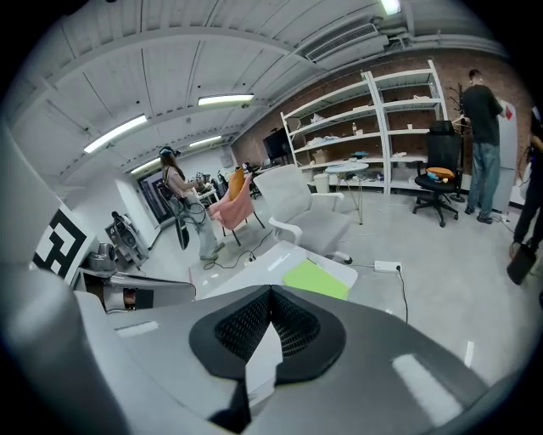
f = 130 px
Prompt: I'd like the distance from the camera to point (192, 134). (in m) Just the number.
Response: 3.65

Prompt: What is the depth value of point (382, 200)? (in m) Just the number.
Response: 1.63

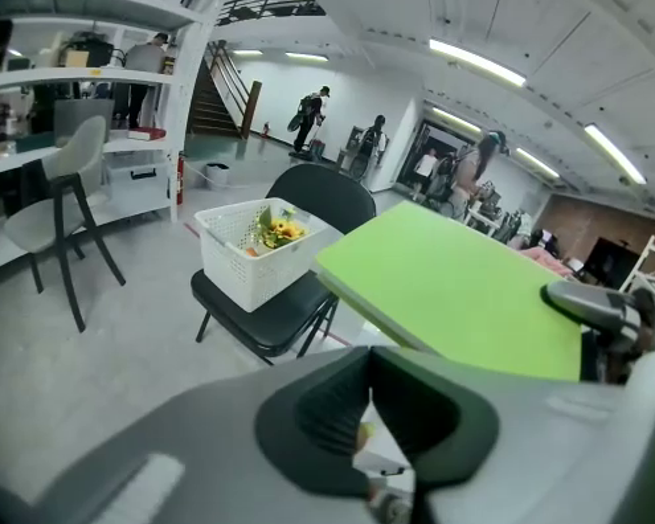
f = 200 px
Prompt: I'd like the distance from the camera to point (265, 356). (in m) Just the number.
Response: 0.54

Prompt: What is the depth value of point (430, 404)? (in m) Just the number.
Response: 0.06

